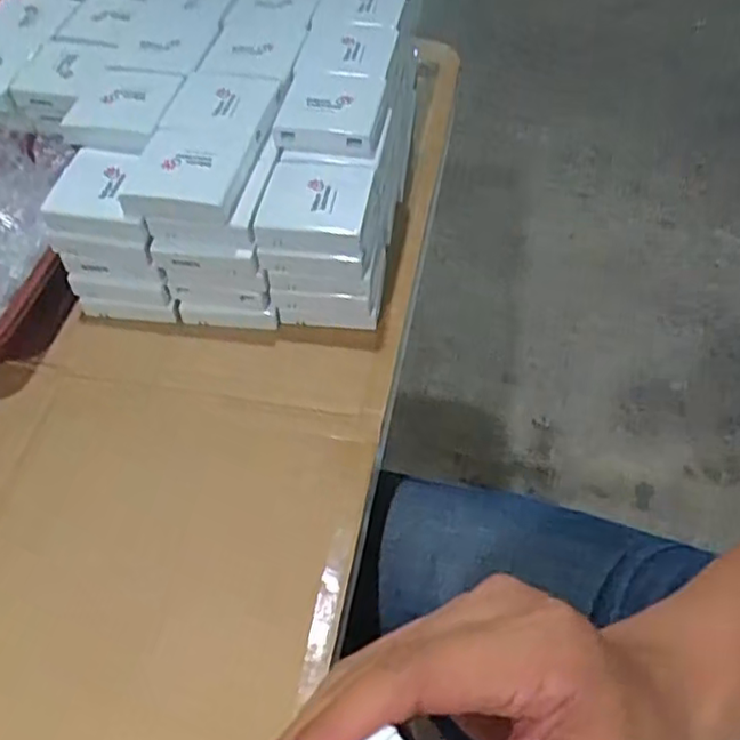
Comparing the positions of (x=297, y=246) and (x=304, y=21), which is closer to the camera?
(x=297, y=246)

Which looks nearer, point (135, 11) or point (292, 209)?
point (292, 209)

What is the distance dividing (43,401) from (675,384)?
1.376 metres

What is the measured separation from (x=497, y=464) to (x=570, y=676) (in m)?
1.210

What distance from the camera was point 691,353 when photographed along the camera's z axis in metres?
1.635

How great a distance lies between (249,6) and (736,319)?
4.421 ft

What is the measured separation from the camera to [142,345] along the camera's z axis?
25.02 inches

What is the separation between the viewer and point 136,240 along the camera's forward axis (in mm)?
584

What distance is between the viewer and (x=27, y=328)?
65.1cm

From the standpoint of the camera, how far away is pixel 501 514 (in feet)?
1.813

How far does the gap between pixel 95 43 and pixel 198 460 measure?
0.413 metres

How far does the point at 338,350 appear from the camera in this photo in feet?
2.034

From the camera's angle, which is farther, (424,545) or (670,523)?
(670,523)

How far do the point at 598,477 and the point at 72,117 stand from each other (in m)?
1.109

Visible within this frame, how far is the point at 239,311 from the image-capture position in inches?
24.69

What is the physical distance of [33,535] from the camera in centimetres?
55.1

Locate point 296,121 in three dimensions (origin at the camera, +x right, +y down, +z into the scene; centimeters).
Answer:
(-6.1, -20.5, 60.5)

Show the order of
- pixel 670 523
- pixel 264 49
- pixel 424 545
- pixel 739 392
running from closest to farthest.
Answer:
pixel 424 545 < pixel 264 49 < pixel 670 523 < pixel 739 392

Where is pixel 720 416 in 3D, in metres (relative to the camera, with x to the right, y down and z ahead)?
(0.736, 0.097, 1.544)

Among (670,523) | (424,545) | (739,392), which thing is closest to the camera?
(424,545)

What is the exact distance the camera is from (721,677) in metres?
0.270

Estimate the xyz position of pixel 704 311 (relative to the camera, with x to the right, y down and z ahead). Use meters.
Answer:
(0.757, -0.133, 1.665)

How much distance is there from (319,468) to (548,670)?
36.7 centimetres
